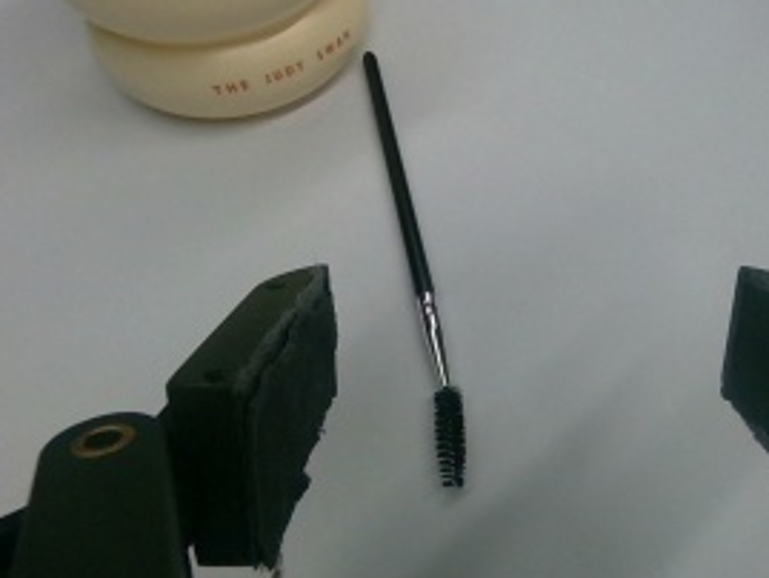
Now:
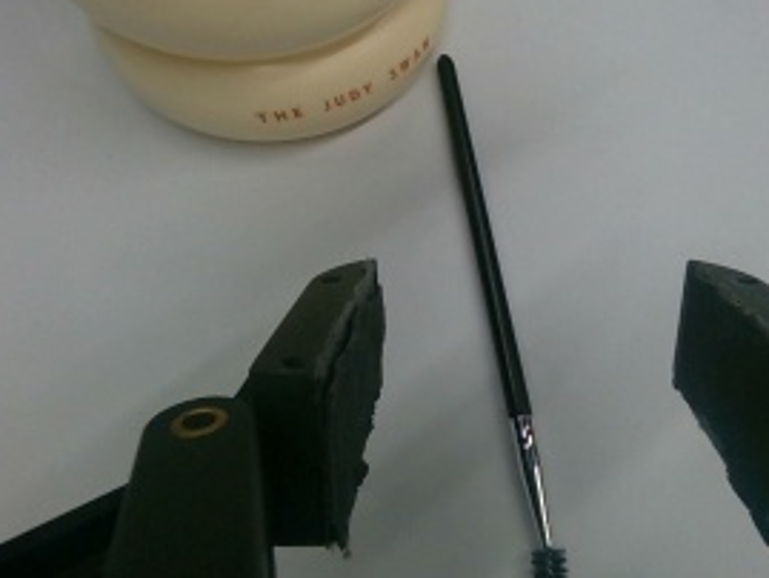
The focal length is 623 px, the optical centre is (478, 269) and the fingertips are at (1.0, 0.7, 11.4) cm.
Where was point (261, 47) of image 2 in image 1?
[209, 25]
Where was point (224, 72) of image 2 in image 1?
[184, 54]
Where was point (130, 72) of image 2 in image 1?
[111, 66]
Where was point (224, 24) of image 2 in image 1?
[178, 6]
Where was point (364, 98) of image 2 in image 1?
[299, 74]
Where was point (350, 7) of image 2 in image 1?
out of view
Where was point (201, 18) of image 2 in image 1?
[161, 3]
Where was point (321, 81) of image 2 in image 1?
[261, 58]
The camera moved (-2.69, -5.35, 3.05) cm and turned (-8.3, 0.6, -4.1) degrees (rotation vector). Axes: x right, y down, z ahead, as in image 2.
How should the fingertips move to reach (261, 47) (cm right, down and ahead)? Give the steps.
In image 1: (209, 25)
Lens distortion: small
With the camera's turn undone = (209, 25) rotated by (8.3, -0.6, 4.1) degrees = (204, -109)
Disparity in y = -109 - 47 = -156 px
Pixels from centre = -109 - 269 = -378 px
Depth = (focal length * move down - pixels from centre * move ahead) / disparity = (623 * (-5.35) - (-378) * 3.05) / (-156) = (-3333.05 - (-1152.9)) / (-156) = -2180.15 / (-156) = 14.0 cm
Right of the camera = (x - centre x) * depth / focal length = (261 - 478) * 14.0 / 623 = -4.9 cm
Down from the camera = (y - centre y) * depth / focal length = (47 - 269) * 14.0 / 623 = -5.0 cm
Offset = (right, down, depth) - fingertips = (-4.9, -5.0, 14.0) - (1.0, 0.7, 11.4) = (-5.9, -5.7, 2.6) cm
Between the fingers? no
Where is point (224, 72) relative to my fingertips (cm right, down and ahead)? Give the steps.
In image 1: (184, 54)
Lens distortion: small
With the camera's turn undone = (184, 54) rotated by (8.3, -0.6, 4.1) degrees = (177, -77)
Disparity in y = -77 - 72 = -149 px
Pixels from centre = -77 - 269 = -346 px
Depth = (focal length * move down - pixels from centre * move ahead) / disparity = (623 * (-5.35) - (-346) * 3.05) / (-149) = (-3333.05 - (-1055.3)) / (-149) = -2277.75 / (-149) = 15.3 cm
Right of the camera = (x - centre x) * depth / focal length = (224 - 478) * 15.3 / 623 = -6.2 cm
Down from the camera = (y - centre y) * depth / focal length = (72 - 269) * 15.3 / 623 = -4.8 cm
Offset = (right, down, depth) - fingertips = (-6.2, -4.8, 15.3) - (1.0, 0.7, 11.4) = (-7.2, -5.5, 3.9) cm
Between the fingers? no
